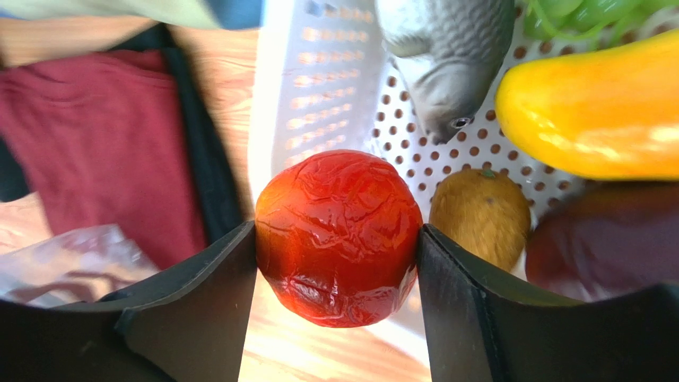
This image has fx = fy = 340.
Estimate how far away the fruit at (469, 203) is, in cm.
17.8
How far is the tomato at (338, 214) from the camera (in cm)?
12.1
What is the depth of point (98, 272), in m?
0.341
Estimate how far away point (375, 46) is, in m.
0.211
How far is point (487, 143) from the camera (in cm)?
21.0
